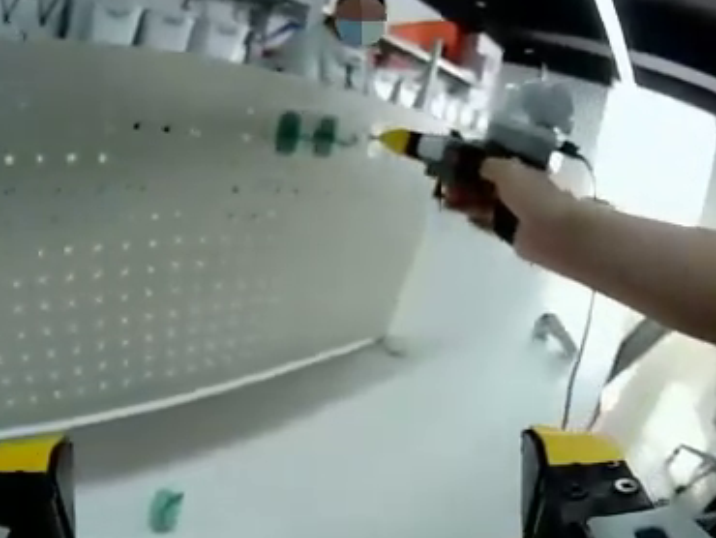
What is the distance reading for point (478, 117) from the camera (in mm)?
4838

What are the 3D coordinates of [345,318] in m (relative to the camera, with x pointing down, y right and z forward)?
(0.072, -0.018, 0.600)

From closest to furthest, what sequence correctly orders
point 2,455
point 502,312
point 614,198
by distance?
point 2,455 < point 502,312 < point 614,198

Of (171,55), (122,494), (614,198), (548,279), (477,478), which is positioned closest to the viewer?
(171,55)

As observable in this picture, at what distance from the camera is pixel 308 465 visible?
0.41m

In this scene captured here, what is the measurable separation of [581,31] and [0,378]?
5292mm

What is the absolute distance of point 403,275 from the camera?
2.197ft

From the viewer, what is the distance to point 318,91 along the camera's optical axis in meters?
0.39

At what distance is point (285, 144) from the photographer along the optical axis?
15.40 inches

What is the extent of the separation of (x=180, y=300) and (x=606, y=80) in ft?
19.77

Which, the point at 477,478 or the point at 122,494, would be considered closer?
the point at 122,494

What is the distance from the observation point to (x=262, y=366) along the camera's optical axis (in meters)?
0.51

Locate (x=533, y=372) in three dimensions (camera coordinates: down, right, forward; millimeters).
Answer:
(195, 335, 713)

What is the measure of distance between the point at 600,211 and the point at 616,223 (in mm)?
16

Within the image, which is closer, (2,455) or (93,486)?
(2,455)

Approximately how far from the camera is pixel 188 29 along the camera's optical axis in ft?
6.03

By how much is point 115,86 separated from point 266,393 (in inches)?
15.48

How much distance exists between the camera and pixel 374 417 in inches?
20.12

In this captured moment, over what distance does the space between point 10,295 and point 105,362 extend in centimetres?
12.3

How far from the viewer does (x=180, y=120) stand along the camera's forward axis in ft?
0.99

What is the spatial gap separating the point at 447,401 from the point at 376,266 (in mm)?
228

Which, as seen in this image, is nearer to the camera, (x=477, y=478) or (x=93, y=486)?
(x=93, y=486)

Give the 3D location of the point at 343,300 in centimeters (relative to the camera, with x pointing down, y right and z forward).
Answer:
(4.5, -2.0, 57.8)
